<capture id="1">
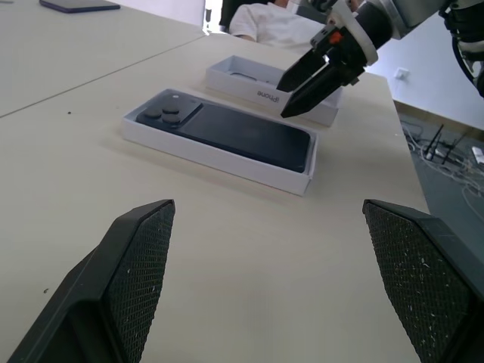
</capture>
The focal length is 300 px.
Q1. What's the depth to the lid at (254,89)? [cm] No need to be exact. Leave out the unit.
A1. 40

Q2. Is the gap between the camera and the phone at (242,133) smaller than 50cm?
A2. yes

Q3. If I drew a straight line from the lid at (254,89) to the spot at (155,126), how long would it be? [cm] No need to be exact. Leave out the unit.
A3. 18

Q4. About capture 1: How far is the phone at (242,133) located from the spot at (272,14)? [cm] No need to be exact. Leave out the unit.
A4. 101

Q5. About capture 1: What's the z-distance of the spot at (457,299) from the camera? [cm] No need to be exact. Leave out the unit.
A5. 6

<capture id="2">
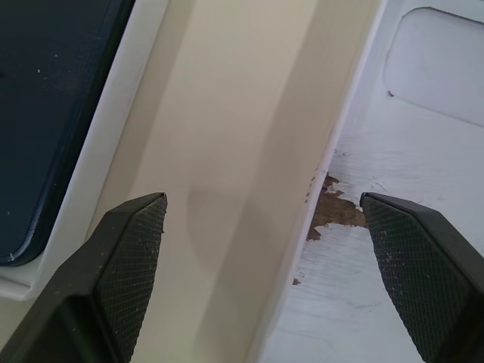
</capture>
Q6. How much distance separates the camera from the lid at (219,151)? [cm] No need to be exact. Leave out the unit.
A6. 12

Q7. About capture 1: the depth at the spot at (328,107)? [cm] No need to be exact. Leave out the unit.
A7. 37

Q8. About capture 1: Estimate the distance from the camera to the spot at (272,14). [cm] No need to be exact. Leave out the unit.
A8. 110

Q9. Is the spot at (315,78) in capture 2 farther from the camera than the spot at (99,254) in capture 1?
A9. yes

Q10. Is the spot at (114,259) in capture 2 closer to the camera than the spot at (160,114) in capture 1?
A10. yes

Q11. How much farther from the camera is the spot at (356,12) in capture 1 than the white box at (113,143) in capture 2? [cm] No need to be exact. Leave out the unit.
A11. 18

